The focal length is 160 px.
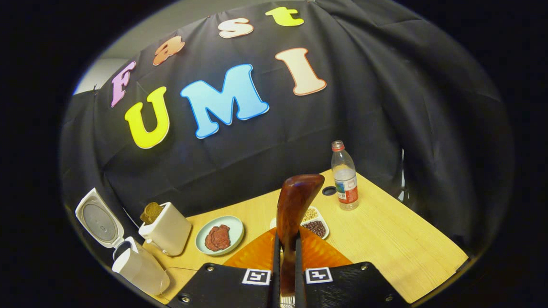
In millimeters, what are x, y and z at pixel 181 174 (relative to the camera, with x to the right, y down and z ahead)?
(-458, 106, 651)

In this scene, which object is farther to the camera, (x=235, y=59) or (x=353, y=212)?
(x=235, y=59)

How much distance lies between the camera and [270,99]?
0.61m

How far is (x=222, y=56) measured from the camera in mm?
561

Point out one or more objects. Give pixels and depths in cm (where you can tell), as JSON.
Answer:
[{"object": "clear plastic bottle", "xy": [345, 179]}, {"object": "boxy white toaster", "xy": [168, 232], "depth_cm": 37.8}]

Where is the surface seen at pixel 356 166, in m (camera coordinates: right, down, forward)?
(0.399, 0.067, 0.666)

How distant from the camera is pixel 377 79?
1.628 feet

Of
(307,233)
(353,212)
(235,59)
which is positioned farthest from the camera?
(235,59)

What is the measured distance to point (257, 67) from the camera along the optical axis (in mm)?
583

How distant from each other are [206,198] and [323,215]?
0.57 m

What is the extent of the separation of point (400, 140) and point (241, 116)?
70.5 centimetres

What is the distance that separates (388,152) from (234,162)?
713mm

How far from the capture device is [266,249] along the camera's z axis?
3.58 inches

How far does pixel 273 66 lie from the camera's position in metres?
0.59

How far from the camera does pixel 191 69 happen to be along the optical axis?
21.93 inches

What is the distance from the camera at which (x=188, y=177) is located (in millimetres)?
657

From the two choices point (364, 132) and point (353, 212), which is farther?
point (364, 132)

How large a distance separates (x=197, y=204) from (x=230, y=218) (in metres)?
0.31
